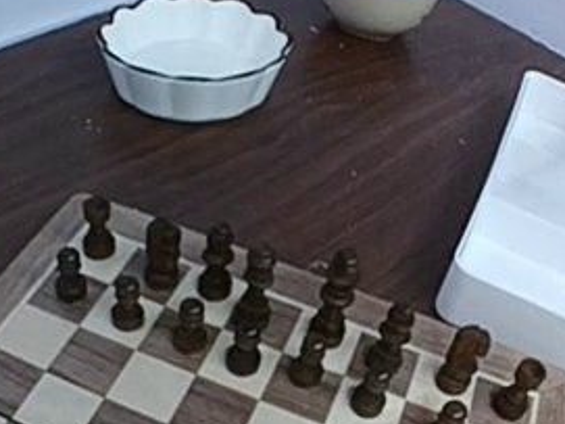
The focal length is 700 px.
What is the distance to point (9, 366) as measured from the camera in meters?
0.293

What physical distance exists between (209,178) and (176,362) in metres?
0.166

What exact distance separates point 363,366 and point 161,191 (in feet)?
0.595

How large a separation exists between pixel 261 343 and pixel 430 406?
84mm

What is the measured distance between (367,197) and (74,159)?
0.194m

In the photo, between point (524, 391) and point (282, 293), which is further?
point (282, 293)

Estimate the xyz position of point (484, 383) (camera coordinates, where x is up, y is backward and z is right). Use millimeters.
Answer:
(-81, -324, 99)

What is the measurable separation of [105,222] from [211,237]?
59 millimetres

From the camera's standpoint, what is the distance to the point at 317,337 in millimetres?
298

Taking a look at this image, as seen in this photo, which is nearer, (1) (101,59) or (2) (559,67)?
(1) (101,59)

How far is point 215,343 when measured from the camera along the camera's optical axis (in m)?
0.319

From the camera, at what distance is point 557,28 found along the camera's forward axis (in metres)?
0.743

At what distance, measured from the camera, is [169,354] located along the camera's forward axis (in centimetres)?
31.1

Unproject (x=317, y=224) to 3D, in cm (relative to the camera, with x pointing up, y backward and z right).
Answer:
(-0.8, -42.9, 2.2)

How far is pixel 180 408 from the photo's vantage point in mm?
289

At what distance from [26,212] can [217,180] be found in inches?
4.81

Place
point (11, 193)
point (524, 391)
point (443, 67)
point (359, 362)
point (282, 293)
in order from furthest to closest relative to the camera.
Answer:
1. point (443, 67)
2. point (11, 193)
3. point (282, 293)
4. point (359, 362)
5. point (524, 391)

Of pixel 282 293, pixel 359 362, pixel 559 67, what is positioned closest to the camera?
pixel 359 362

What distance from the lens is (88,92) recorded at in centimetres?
50.9

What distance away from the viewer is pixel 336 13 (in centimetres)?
61.4

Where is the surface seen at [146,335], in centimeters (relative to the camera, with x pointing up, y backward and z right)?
(-5.6, -31.8, -6.3)

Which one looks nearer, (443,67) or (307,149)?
(307,149)

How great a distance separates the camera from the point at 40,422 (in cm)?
27.3
